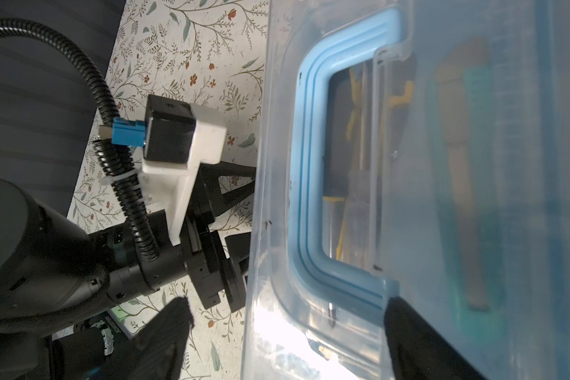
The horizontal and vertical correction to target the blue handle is 2.5 centimetres right and 8.1 centimetres up.
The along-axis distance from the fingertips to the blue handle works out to 7.0 centimetres.
